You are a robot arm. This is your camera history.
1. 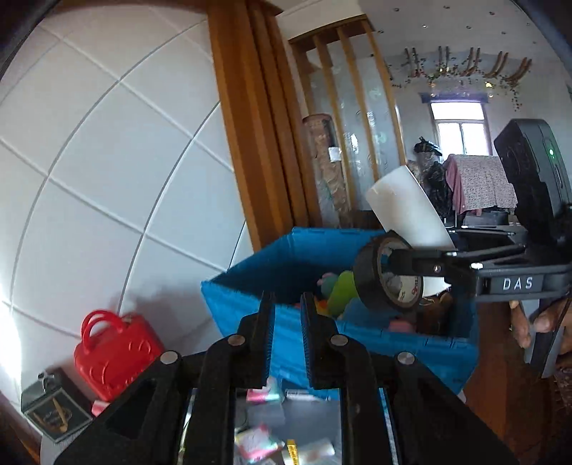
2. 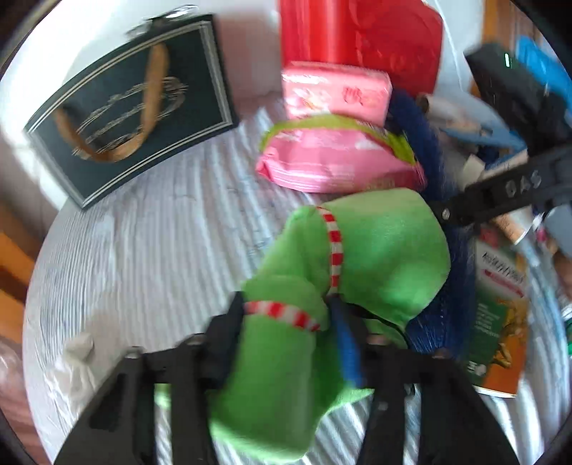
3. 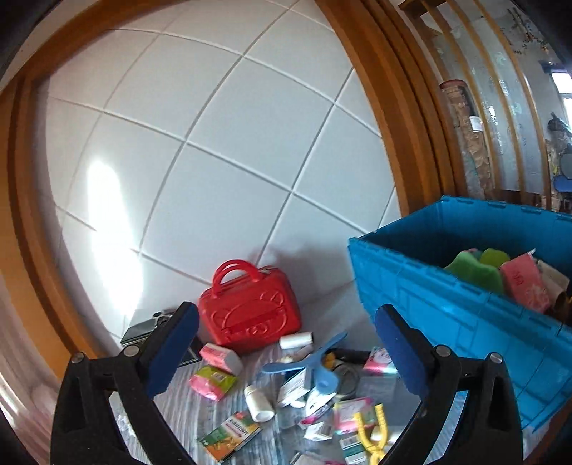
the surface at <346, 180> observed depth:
82.3 cm
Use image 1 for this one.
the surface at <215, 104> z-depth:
82.1 cm
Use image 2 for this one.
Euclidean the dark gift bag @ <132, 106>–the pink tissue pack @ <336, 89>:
23.1 cm
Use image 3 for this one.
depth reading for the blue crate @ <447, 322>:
24.2 cm
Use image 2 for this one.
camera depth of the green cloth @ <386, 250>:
12.6 cm
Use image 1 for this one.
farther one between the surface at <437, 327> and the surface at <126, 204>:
the surface at <126, 204>
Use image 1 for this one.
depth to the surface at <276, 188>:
96.7 cm
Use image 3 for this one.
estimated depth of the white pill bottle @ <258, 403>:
41.4 cm
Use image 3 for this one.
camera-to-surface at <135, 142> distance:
58.8 cm
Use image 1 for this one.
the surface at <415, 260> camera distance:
16.7 cm
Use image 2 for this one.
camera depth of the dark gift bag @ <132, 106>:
17.2 cm
